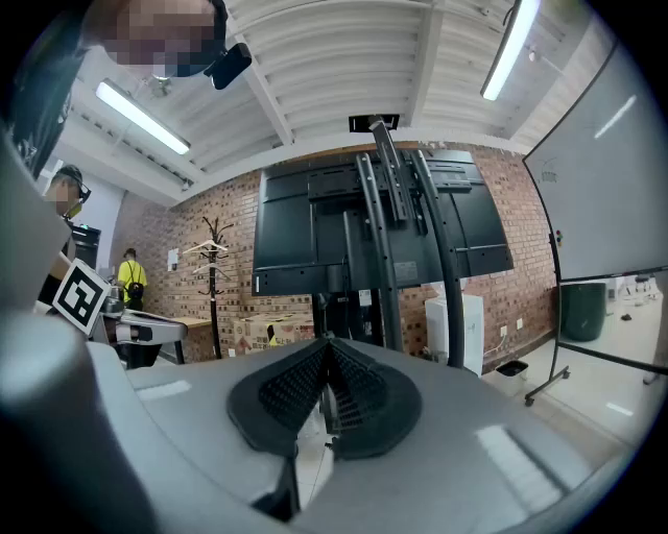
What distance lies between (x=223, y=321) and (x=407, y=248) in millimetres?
1678

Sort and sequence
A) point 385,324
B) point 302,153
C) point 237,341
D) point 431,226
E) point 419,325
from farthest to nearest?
point 302,153 > point 419,325 > point 237,341 > point 431,226 > point 385,324

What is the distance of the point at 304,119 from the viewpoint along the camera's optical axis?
1.347 metres

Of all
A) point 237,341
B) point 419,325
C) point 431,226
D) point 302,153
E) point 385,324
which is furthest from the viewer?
point 302,153

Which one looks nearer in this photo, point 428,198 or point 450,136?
point 428,198

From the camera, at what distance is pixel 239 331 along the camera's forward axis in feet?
2.927

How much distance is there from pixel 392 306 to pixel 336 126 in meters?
1.964

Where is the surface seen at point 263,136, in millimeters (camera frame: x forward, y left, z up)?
(1461, 810, 1485)

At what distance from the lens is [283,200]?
642 mm

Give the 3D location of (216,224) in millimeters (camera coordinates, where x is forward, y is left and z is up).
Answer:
(1216, 1049, 346)

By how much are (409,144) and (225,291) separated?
2362 millimetres

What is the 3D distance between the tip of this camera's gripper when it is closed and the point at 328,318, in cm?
74.3

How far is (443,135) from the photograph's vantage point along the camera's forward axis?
1245mm

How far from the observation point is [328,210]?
60.0cm

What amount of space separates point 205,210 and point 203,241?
1.390 ft

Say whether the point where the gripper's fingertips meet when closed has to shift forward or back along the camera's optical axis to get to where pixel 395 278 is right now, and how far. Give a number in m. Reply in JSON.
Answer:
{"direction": "forward", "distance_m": 0.312}

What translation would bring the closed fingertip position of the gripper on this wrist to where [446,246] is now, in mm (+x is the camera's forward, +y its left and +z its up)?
(304, -344, 102)

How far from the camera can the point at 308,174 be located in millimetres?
649

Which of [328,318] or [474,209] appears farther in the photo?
[328,318]

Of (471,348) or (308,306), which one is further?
(308,306)

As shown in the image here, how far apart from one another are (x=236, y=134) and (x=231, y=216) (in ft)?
3.278

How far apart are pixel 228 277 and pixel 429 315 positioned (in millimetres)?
1656

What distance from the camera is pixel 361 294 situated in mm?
799

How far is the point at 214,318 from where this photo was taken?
41.29 inches

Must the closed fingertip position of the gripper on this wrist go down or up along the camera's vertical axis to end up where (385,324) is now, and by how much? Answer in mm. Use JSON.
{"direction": "down", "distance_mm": 120}

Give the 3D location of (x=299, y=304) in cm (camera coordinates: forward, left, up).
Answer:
(122.5, 27.2, -32.8)

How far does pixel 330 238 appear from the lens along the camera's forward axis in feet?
1.891
